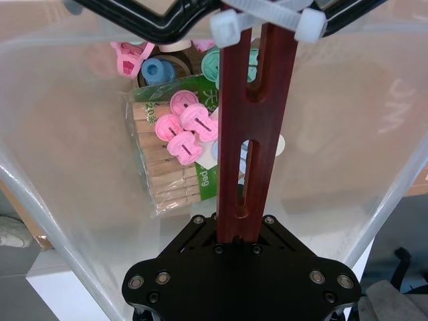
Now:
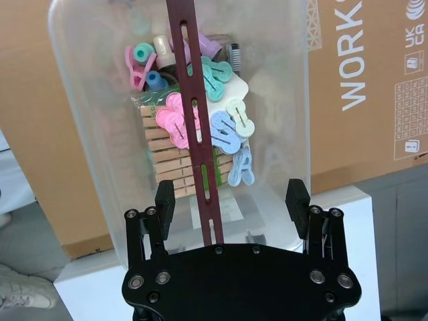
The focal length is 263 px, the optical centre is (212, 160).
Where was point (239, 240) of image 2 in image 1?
hidden
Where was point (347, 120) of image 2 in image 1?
[377, 143]
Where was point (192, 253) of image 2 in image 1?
on the gripper
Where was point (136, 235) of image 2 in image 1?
on the gripper
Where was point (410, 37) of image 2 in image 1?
out of view
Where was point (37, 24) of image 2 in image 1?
out of view
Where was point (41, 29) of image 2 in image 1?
out of view
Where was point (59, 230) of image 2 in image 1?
[31, 222]
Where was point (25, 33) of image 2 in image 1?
out of view
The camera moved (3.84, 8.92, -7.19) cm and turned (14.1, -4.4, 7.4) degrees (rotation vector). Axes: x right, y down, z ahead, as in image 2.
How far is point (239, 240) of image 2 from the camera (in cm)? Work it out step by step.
Match in image 1: hidden, so can't triangulate
Depth by eye ≈ 28.9 cm
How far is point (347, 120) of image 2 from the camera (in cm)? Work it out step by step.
Match in image 1: (377, 143)
Lens distortion: small
Without the rotation = (377, 143) rotated by (-14.1, 4.4, -7.4) degrees = (408, 185)
Disparity in y = 185 - 120 = 65 px
Pixels from centre = 185 - 160 = 25 px
Depth = (focal length · move down - pixels from centre · move ahead) / disparity = (263 · 8.92 - 25 · (-7.19)) / 65 = (2345.96 - (-179.75)) / 65 = 2525.71 / 65 = 38.9 cm
